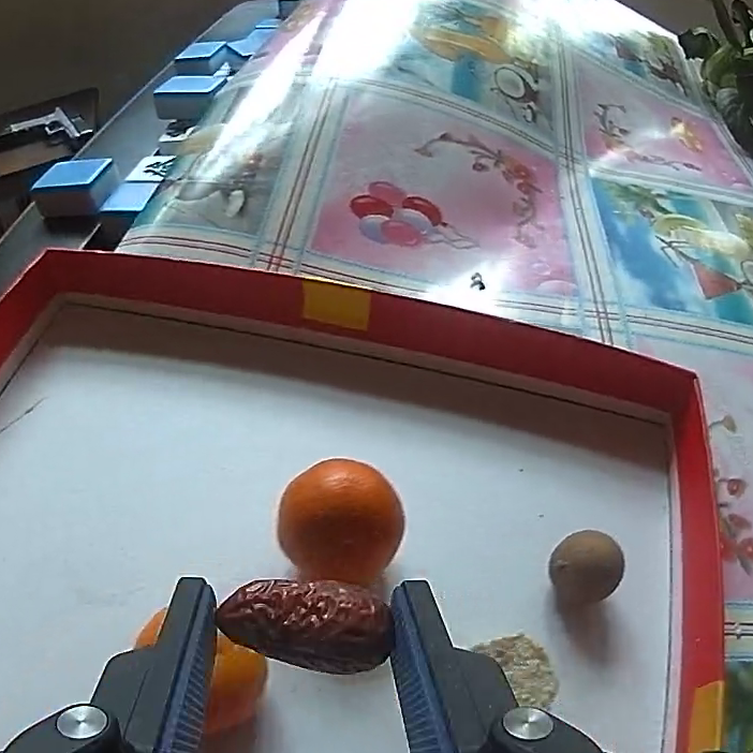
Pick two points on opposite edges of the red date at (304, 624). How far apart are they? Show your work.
Physical size ≈ 1.6 cm
Endpoints: (297, 666), (313, 580)
Size in the image = √((313 - 297)² + (666 - 580)²) = 87 px
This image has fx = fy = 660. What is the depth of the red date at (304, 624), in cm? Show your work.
Distance = focal length · physical size / size in the image = 660 · 1.6 / 87 = 12.1 cm
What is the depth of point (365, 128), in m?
0.323
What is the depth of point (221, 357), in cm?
24.9
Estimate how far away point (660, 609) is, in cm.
18.2
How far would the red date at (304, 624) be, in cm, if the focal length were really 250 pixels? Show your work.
Distance = focal length · physical size / size in the image = 250 · 1.6 / 87 = 4.6 cm
